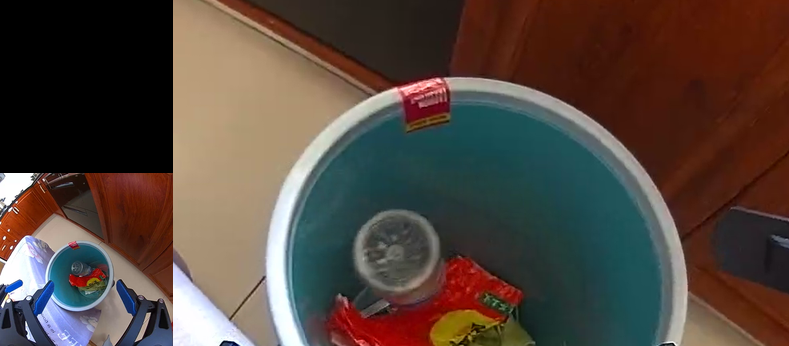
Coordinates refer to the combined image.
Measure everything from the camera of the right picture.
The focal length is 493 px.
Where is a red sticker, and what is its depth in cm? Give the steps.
Position in the image: (425, 104)
Endpoints: (402, 109), (451, 98)
Apparent size = √((451 - 402)² + (109 - 98)²) = 50 px
Physical size ≈ 3.1 cm
Depth = focal length · physical size / apparent size = 493 · 3.1 / 50 = 30.6 cm
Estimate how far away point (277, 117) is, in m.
0.772
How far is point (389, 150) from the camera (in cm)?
31.4
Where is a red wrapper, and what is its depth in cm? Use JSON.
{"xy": [403, 336], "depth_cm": 39.9}
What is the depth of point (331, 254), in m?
0.332
